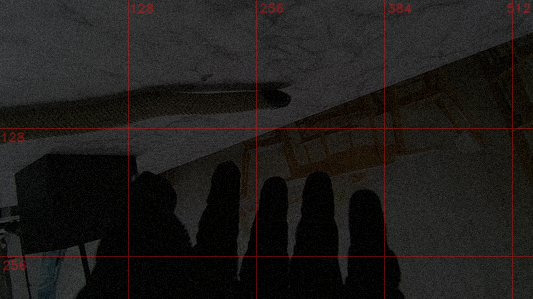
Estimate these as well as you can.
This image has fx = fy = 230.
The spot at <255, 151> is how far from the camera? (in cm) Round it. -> 69 cm
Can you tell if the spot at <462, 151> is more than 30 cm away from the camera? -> Yep
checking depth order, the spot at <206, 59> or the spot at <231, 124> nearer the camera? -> The spot at <206, 59>
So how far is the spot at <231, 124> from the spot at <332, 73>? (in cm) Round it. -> 19 cm
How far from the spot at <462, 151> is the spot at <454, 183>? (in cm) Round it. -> 7 cm
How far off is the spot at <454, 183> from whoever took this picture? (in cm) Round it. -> 49 cm
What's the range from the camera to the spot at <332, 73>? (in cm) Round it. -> 29 cm
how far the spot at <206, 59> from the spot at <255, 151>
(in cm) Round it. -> 50 cm
